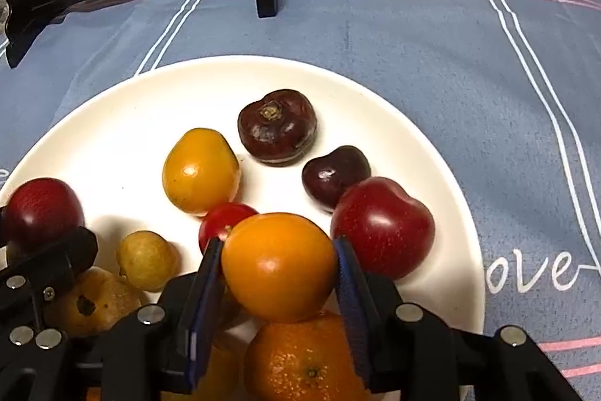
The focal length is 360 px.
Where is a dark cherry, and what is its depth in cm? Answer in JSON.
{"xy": [335, 177], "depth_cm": 15.4}
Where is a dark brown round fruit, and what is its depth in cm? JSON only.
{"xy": [277, 125], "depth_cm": 17.8}
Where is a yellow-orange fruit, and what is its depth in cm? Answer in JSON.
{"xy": [201, 170], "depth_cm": 15.6}
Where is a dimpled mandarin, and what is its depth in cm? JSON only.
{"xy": [306, 370], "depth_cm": 9.4}
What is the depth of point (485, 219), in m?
0.15
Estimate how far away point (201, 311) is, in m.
0.08
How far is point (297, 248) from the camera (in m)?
0.10
